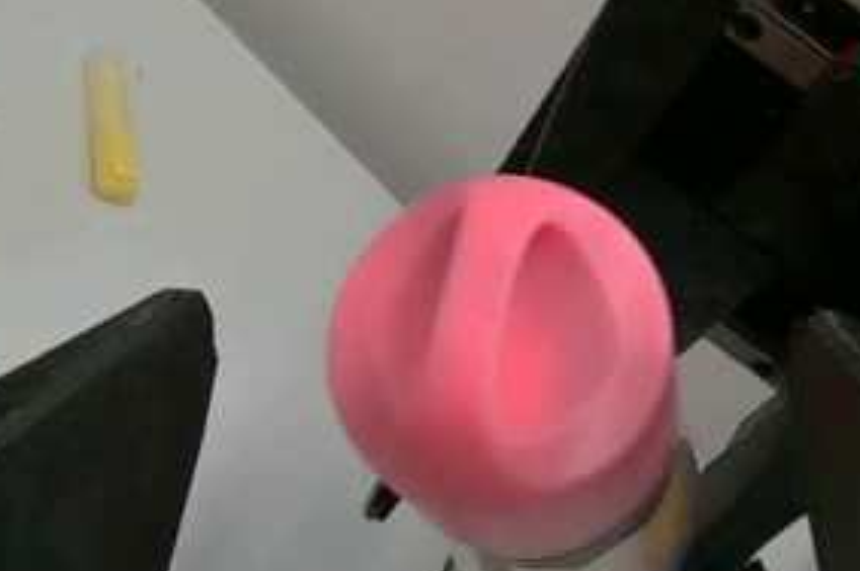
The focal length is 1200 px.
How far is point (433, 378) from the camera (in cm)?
13.0
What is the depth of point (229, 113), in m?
0.794
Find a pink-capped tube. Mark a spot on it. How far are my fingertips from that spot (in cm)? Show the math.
Where the fingertips would meet: pixel (492, 326), depth ≈ 14.9 cm
Pink-capped tube: pixel (502, 335), depth ≈ 13.3 cm
Ahead = object depth - fingertip depth = 13.3 - 14.9 = -1.6 cm
Right of the fingertips ≈ 0.2 cm
Down from the fingertips ≈ -0.1 cm
Total distance = √(ahead² + right² + down²) = √((-1.6)² + 0.2² + (-0.1)²) = 1.6 cm
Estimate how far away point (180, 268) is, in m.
0.661
